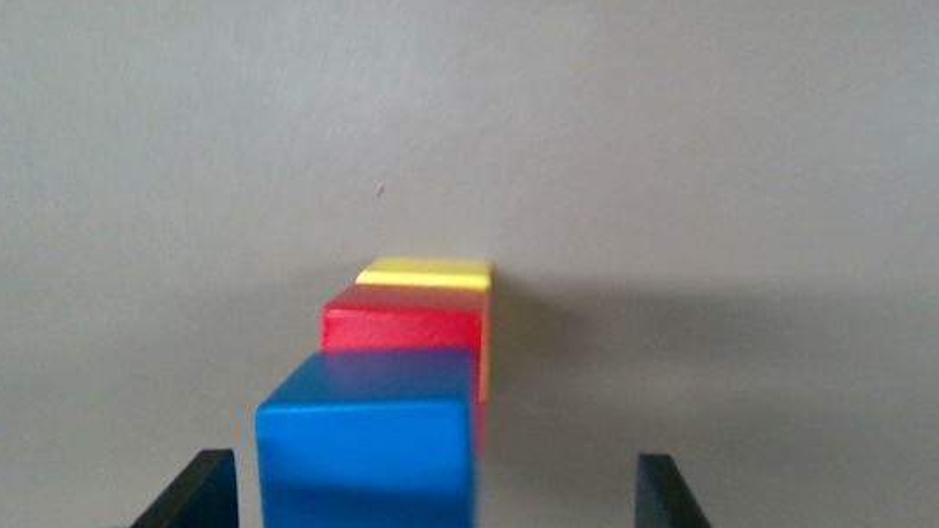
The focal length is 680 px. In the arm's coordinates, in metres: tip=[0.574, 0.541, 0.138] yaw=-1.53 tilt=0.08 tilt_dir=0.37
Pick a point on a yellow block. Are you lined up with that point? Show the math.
Yellow block: pixel (388, 270)
Going straight down, the gripper lands at: (444, 472)
Offset right in the image: about -0.030 m
Offset up in the image: about 0.038 m
Image right, in the arm's axes = (cos(yaw), sin(yaw)) = (cos(-1.53), sin(-1.53)) = (0.041, -0.999)
Image up, in the arm's axes = (-sin(yaw), cos(yaw)) = (0.999, 0.041)
Move = offset right * image right + offset up * image up = -0.030 * (0.041, -0.999) + 0.038 * (0.999, 0.041) = (0.037, 0.032) m
New position = tip + move = (0.574, 0.541) + (0.037, 0.032) = (0.611, 0.573) m
Length of the move = sqrt(0.037^2 + 0.032^2) = 0.049 m
Lined up (within 0.02 m)? 0.049 >= 0.02, so no
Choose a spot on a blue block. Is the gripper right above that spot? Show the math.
Blue block: pixel (365, 433)
Going straight down, the gripper lands at: (444, 472)
Offset right in the image: about -0.015 m
Offset up in the image: about 0.015 m
Image right, in the arm's axes = (cos(yaw), sin(yaw)) = (cos(-1.53), sin(-1.53)) = (0.041, -0.999)
Image up, in the arm's axes = (-sin(yaw), cos(yaw)) = (0.999, 0.041)
Move = offset right * image right + offset up * image up = -0.015 * (0.041, -0.999) + 0.015 * (0.999, 0.041) = (0.014, 0.016) m
New position = tip + move = (0.574, 0.541) + (0.014, 0.016) = (0.588, 0.557) m
Length of the move = sqrt(0.014^2 + 0.016^2) = 0.021 m
Lined up (within 0.02 m)? 0.021 >= 0.02, so no
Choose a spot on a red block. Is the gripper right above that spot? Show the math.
Red block: pixel (365, 317)
Going straight down, the gripper lands at: (444, 472)
Offset right in the image: about -0.027 m
Offset up in the image: about 0.030 m
Image right, in the arm's axes = (cos(yaw), sin(yaw)) = (cos(-1.53), sin(-1.53)) = (0.041, -0.999)
Image up, in the arm's axes = (-sin(yaw), cos(yaw)) = (0.999, 0.041)
Move = offset right * image right + offset up * image up = -0.027 * (0.041, -0.999) + 0.030 * (0.999, 0.041) = (0.029, 0.028) m
New position = tip + move = (0.574, 0.541) + (0.029, 0.028) = (0.603, 0.569) m
Length of the move = sqrt(0.029^2 + 0.028^2) = 0.040 m
Lined up (within 0.02 m)? 0.040 >= 0.02, so no
